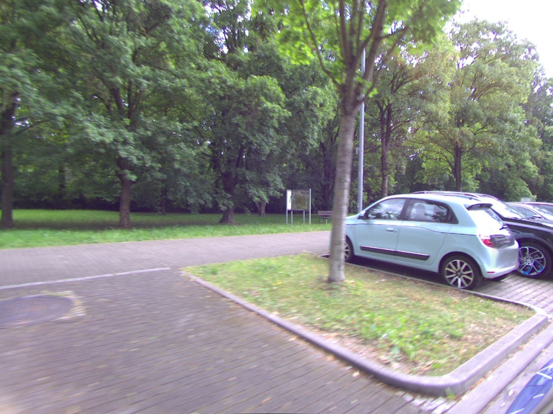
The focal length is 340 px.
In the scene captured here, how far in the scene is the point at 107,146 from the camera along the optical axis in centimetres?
1056

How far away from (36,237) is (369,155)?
82.2 feet

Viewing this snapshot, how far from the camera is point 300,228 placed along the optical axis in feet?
43.7

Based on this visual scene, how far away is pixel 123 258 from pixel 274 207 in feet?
98.7

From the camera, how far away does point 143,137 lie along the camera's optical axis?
42.6 feet

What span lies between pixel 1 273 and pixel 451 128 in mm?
23719

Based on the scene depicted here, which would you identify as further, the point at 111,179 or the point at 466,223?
the point at 111,179

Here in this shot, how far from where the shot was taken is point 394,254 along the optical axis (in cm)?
664

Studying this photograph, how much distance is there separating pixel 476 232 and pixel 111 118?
11589 mm

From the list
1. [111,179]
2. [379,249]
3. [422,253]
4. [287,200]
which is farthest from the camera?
[287,200]

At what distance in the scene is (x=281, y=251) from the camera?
800 centimetres

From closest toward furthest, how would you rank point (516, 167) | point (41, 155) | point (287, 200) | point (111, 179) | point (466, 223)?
point (466, 223), point (41, 155), point (111, 179), point (287, 200), point (516, 167)

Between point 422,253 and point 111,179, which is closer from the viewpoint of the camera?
point 422,253

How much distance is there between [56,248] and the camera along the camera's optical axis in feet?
23.6

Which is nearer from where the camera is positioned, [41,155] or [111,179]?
[41,155]

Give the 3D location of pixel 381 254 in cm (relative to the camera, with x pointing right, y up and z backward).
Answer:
(210, -91, -690)

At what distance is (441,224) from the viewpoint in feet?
19.7

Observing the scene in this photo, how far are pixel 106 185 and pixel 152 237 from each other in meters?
22.6

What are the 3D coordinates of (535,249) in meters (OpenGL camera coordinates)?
(5.23, -0.83, -7.01)

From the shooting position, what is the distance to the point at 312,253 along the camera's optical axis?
798cm

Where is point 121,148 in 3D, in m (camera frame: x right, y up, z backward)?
(-4.75, 1.74, -10.43)

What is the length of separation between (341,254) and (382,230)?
1.19m

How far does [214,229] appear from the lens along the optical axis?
12176 mm
